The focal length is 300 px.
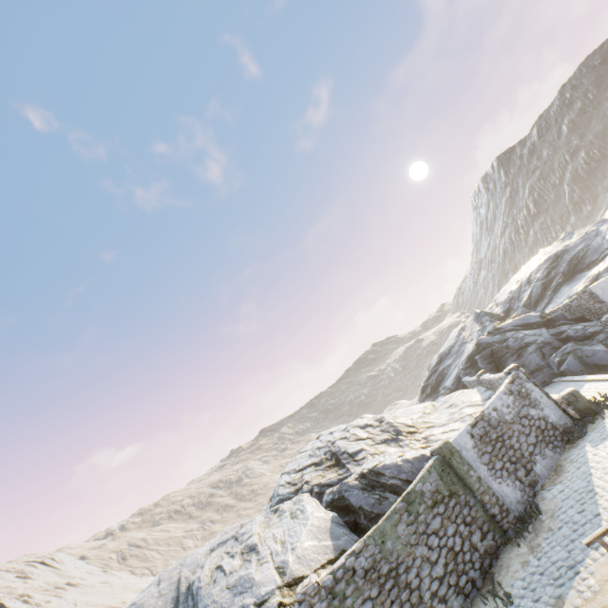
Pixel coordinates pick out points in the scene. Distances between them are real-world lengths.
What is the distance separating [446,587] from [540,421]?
760 centimetres

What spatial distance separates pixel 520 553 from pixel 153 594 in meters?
13.6

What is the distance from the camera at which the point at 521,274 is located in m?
35.0

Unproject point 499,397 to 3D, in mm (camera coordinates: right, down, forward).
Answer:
(8293, 3975, 12914)

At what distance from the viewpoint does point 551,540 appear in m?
8.58

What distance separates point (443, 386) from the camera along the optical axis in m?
29.7

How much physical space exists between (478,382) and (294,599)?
1712 cm

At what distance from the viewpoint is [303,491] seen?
54.0 feet

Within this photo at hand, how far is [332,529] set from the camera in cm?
1195

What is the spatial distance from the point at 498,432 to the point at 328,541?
776cm

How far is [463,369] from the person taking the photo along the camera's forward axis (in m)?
25.7

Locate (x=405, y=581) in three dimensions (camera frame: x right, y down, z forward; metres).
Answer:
(2.90, 7.96, 8.70)

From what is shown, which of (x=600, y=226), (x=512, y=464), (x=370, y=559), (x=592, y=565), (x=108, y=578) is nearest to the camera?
(x=592, y=565)

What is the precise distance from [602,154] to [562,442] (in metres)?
105

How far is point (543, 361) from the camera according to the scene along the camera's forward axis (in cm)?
2019

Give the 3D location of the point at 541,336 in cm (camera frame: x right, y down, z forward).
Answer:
(1634, 226, 2095)

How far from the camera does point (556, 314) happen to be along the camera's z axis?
22.0 meters

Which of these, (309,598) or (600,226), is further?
(600,226)

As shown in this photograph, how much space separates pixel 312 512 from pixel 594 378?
15.4 metres

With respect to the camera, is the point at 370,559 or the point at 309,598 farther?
the point at 370,559

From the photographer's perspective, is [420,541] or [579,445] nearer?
[420,541]

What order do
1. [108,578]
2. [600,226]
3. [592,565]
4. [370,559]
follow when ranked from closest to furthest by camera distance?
[592,565], [370,559], [600,226], [108,578]

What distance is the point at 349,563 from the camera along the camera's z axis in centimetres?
870
